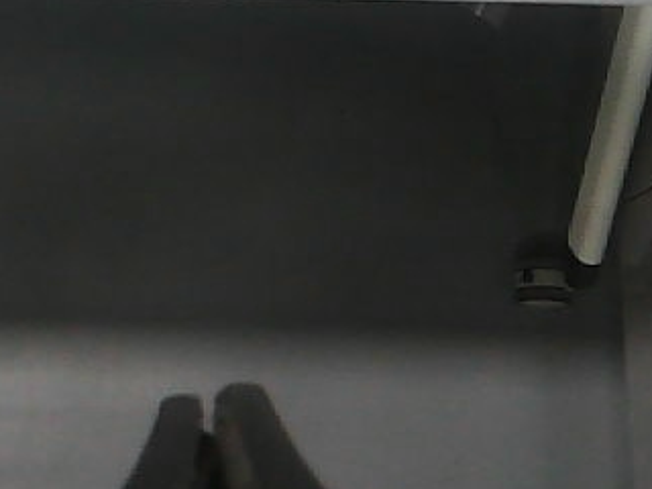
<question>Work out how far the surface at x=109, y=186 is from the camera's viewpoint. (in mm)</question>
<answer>1075 mm</answer>
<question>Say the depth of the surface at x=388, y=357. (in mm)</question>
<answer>1076 mm</answer>
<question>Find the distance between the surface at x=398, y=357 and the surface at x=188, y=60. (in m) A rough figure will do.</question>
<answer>0.40 m</answer>
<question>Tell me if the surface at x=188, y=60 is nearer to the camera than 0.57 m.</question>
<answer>no</answer>
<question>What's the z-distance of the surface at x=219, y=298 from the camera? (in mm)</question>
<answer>1064 mm</answer>
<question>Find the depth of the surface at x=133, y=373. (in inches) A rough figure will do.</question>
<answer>41 in</answer>
